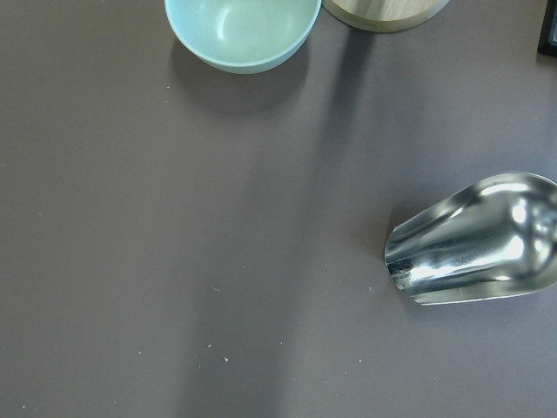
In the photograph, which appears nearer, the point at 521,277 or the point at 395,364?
the point at 521,277

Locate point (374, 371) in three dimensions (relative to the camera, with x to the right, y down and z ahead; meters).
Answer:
(0.083, 0.144, 0.353)

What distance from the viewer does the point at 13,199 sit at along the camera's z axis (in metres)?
0.391

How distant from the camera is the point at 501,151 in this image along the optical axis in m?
0.370

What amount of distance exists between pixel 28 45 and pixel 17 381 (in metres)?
0.330

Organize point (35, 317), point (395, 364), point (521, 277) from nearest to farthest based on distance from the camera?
point (521, 277)
point (395, 364)
point (35, 317)

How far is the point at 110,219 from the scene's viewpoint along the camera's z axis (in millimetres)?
384

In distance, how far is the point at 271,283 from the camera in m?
0.368

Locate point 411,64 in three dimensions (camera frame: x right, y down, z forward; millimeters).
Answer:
(126, -137, 386)

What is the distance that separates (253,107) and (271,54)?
5.3cm

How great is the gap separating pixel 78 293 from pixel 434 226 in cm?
32.8

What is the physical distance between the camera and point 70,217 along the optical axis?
15.21 inches

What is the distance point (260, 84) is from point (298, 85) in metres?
0.037

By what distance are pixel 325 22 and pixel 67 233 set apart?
1.064ft

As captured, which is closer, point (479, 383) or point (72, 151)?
point (479, 383)

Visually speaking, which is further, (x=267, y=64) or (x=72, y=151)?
(x=72, y=151)

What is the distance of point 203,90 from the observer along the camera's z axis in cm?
39.5

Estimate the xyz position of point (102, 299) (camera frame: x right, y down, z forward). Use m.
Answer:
(-0.165, 0.085, 0.375)

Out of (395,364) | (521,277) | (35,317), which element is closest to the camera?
(521,277)

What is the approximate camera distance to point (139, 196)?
38.5 centimetres

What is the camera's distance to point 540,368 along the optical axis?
1.133 ft

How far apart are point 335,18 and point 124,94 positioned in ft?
0.726

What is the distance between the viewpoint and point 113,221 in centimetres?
38.3
